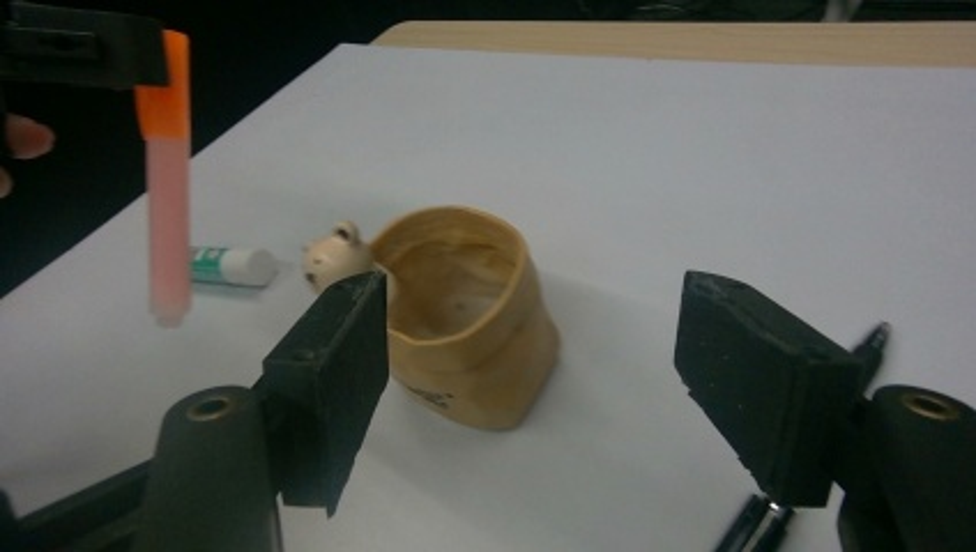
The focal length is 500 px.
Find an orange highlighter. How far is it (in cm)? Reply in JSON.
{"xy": [159, 100], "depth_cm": 18.9}
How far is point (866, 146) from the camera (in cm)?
26.7
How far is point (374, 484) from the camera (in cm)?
22.5
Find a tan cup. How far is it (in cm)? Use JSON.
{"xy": [473, 332], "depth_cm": 16.9}
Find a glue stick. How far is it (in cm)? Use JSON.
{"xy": [222, 265], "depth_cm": 33.5}
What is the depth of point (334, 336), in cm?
7.5
